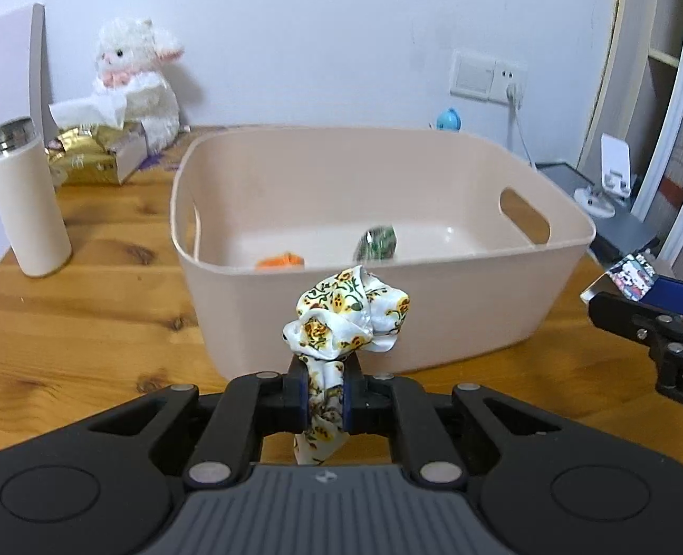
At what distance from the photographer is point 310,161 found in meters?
0.357

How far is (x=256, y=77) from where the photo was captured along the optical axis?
62.3 centimetres

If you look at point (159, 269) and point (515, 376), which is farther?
point (159, 269)

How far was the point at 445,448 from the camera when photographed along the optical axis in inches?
2.70

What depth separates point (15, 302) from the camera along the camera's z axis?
0.940ft

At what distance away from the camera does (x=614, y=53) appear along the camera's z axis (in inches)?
24.47

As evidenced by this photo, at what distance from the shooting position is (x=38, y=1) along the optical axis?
418 millimetres

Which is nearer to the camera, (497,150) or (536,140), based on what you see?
(497,150)

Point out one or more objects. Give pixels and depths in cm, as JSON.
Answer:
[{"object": "pale pink bin", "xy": [449, 302], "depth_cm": 22.4}, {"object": "honey-brown wooden tabletop", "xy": [61, 341], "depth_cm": 26.5}, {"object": "white scrunchie", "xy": [352, 318], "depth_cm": 12.7}]

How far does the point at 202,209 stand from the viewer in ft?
1.024

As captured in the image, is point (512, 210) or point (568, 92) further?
point (568, 92)

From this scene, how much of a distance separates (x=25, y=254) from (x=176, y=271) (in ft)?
0.543

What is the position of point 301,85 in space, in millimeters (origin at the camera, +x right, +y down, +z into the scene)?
(-70, -346, 648)

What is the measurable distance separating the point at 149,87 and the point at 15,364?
17.24 inches

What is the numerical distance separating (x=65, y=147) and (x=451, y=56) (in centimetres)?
68.2

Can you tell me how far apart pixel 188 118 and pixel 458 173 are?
51.4cm

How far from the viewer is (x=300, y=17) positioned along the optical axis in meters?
0.565

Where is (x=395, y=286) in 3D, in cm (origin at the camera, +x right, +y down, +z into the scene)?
(2.8, 0.5, 20.1)
